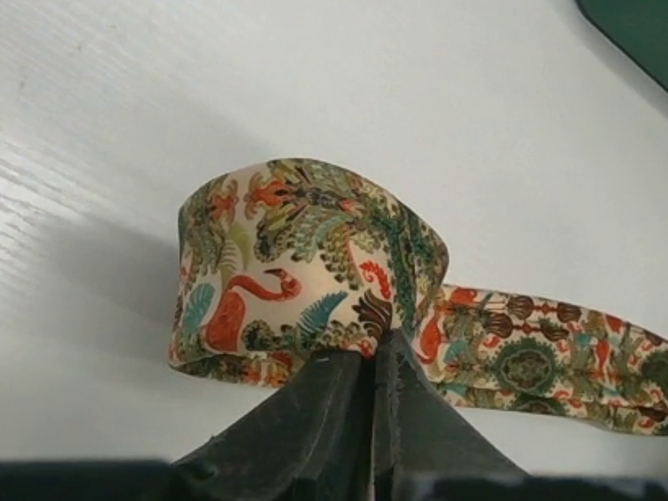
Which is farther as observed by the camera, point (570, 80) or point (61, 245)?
point (570, 80)

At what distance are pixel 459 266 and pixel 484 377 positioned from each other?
0.051 m

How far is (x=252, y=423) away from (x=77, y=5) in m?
0.186

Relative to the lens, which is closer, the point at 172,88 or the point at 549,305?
the point at 172,88

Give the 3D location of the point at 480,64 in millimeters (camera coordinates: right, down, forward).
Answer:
(69, -86, 325)

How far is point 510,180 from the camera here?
1.093 ft

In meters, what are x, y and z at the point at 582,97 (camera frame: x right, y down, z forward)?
(0.131, -0.081, 0.362)

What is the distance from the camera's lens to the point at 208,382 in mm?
251

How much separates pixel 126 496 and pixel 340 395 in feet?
0.231

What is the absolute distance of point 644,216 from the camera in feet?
1.277

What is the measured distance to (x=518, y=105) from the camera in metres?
0.337

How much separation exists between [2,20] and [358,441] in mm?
186

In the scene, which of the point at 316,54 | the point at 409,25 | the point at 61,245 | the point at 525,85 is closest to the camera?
the point at 61,245

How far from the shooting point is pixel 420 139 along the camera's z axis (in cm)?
30.5

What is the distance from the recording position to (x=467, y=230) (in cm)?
31.8

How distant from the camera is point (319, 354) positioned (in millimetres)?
125

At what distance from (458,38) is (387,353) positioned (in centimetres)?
23.0

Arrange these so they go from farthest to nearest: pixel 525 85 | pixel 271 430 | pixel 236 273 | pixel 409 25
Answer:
pixel 525 85 > pixel 409 25 > pixel 236 273 > pixel 271 430

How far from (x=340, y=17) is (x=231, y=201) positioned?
161mm

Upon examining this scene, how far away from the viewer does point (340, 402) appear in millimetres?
100

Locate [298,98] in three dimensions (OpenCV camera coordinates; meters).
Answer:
(-0.013, -0.058, 0.274)

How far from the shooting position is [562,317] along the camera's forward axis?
0.321 metres

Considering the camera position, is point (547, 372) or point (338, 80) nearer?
point (338, 80)
